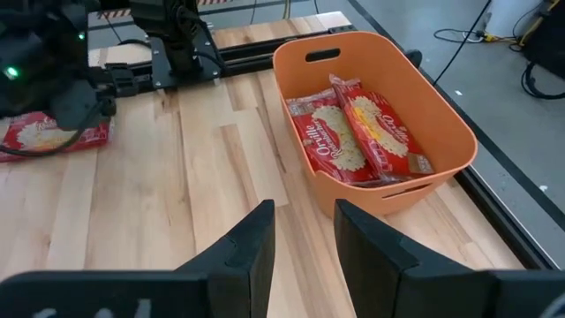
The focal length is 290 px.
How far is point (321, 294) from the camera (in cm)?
33.3
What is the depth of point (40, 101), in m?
0.306
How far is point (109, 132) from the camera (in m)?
0.469
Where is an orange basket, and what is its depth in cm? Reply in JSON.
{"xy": [372, 61], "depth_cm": 46.5}
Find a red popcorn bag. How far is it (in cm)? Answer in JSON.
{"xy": [391, 149], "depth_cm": 36.5}
